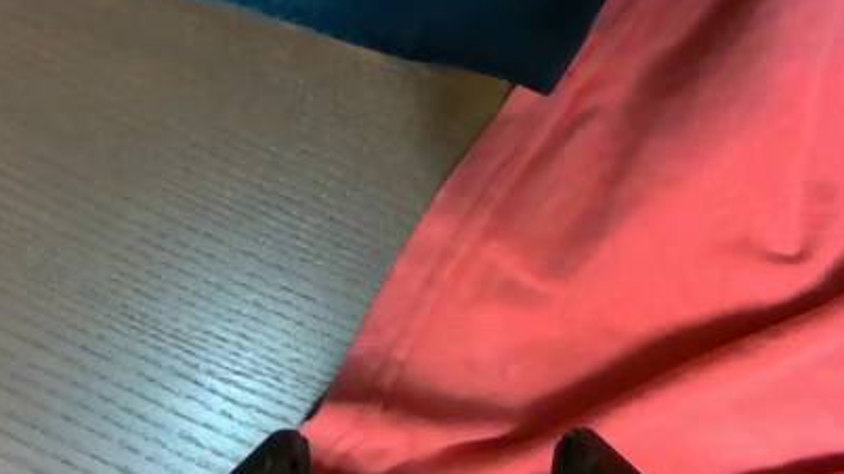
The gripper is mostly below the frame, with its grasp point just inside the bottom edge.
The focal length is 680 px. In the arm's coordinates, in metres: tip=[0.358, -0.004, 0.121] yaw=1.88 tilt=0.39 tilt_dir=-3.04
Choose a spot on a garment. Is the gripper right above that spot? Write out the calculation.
Garment: pixel (750, 265)
Where the gripper would land: (400, 294)
Offset right in the image: about 0.118 m
Offset up in the image: about 0.011 m
Image right, in the arm's axes = (cos(yaw), sin(yaw)) = (cos(1.88), sin(1.88)) = (-0.304, 0.953)
Image up, in the arm's axes = (-sin(yaw), cos(yaw)) = (-0.953, -0.304)
Move = offset right * image right + offset up * image up = 0.118 * (-0.304, 0.953) + 0.011 * (-0.953, -0.304) = (-0.046, 0.109) m
Goal = tip + move = (0.358, -0.004) + (-0.046, 0.109) = (0.312, 0.105) m
Length of the move = sqrt((-0.046)^2 + 0.109^2) = 0.118 m
Lined up (within 0.02 m)? 0.118 >= 0.02, so no
